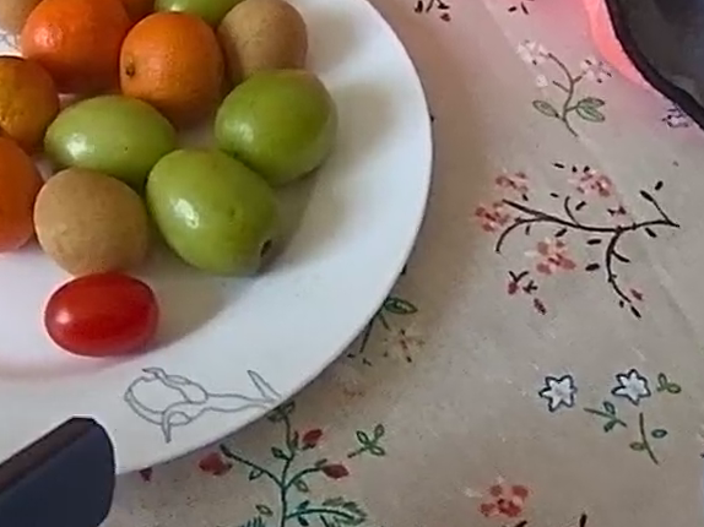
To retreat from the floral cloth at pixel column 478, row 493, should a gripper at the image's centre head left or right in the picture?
left
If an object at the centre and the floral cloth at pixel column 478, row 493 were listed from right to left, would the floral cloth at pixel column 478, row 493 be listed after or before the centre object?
before
